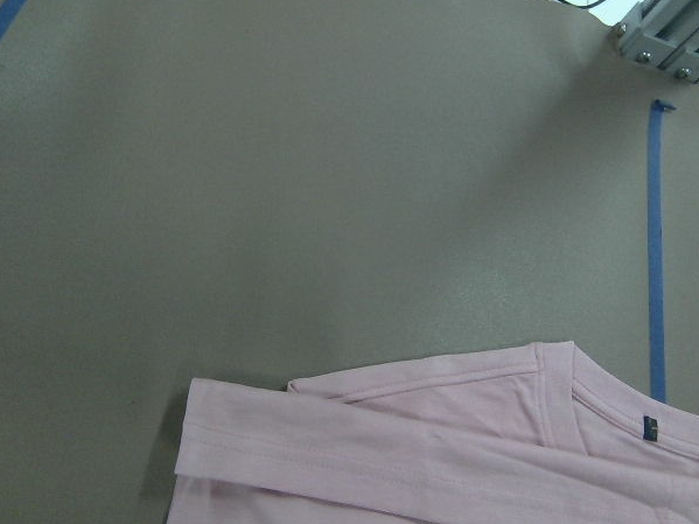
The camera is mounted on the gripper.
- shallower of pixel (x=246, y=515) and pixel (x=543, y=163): Pixel (x=246, y=515)
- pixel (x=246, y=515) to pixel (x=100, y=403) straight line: 8.0 cm
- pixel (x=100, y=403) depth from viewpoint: 23.6 cm
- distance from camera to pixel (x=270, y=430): 24.5 cm
